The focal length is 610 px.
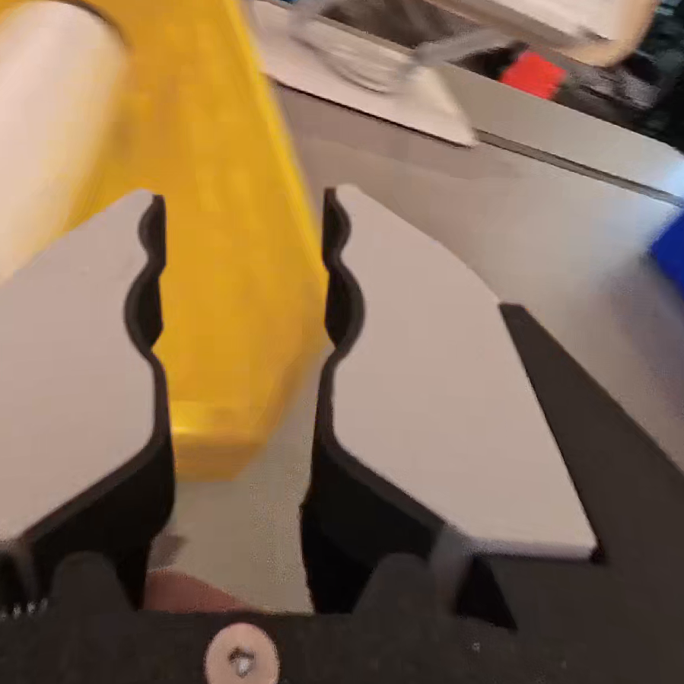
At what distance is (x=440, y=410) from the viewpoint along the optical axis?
8.1 centimetres

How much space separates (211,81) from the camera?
11.16 inches

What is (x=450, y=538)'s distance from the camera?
6.9 cm

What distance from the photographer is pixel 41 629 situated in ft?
0.17

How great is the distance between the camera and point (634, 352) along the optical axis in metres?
0.47

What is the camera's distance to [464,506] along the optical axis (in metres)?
0.07

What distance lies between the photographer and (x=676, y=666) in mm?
63

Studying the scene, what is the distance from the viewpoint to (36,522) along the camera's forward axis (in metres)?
0.06
